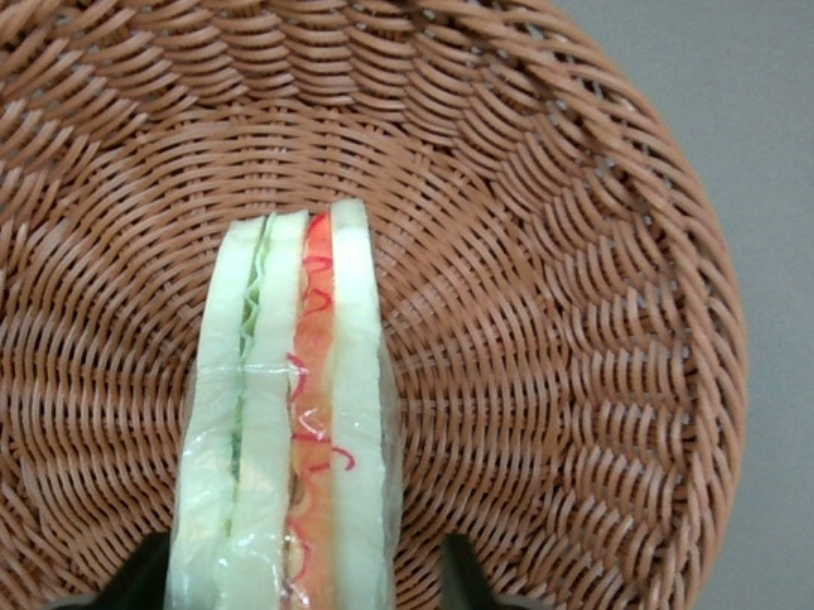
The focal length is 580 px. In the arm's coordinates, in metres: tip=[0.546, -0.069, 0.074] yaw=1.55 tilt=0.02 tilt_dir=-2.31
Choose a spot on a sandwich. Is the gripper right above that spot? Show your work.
Sandwich: at (290, 495)
Spot straight below the gripper: (311, 553)
Gap right in the image ≈ -0.003 m
Gap up in the image ≈ 0.028 m
Image right, in the arm's axes = (cos(yaw), sin(yaw)) = (cos(1.55), sin(1.55)) = (0.021, 1.000)
Image up, in the arm's axes = (-sin(yaw), cos(yaw)) = (-1.000, 0.021)
Move = gap right × image right + gap up × image up = -0.003 × (0.021, 1.000) + 0.028 × (-1.000, 0.021) = (-0.028, -0.002) m
Goal = tip + move = (0.546, -0.069) + (-0.028, -0.002) = (0.518, -0.071) m
Length of the move = √((-0.028)² + (-0.002)²) = 0.028 m
Lined up (within 0.02 m)? 0.028 ≥ 0.02, so no
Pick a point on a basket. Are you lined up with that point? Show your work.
Basket: at (574, 330)
Spot straight below the gripper: (311, 553)
Gap right in the image ≈ 0.090 m
Gap up in the image ≈ 0.057 m
Image right, in the arm's axes = (cos(yaw), sin(yaw)) = (cos(1.55), sin(1.55)) = (0.021, 1.000)
Image up, in the arm's axes = (-sin(yaw), cos(yaw)) = (-1.000, 0.021)
Move = gap right × image right + gap up × image up = 0.090 × (0.021, 1.000) + 0.057 × (-1.000, 0.021) = (-0.055, 0.091) m
Goal = tip + move = (0.546, -0.069) + (-0.055, 0.091) = (0.491, 0.022) m
Length of the move = √((-0.055)² + 0.091²) = 0.106 m
Lined up (within 0.02 m)? 0.106 ≥ 0.02, so no
